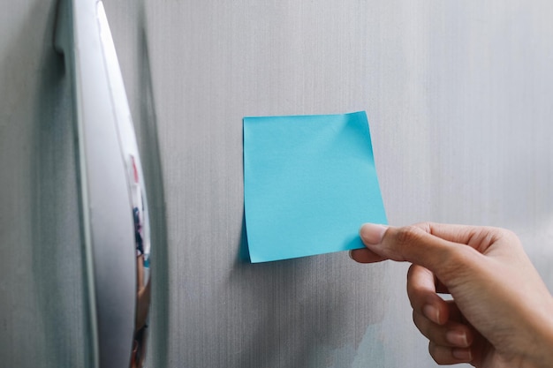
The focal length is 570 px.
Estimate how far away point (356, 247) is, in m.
0.305
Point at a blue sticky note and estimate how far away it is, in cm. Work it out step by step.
Location: (308, 185)
Edge pixels: (276, 259), (335, 115)
Span in the image = √((335 − 276)² + (259 − 115)²) = 156 px
Physical span ≈ 8.3 cm
Depth = focal length × physical span ÷ span in the image = 570 × 8.3 ÷ 156 = 30.3 cm
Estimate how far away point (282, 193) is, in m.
0.296
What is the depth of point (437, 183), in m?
0.346
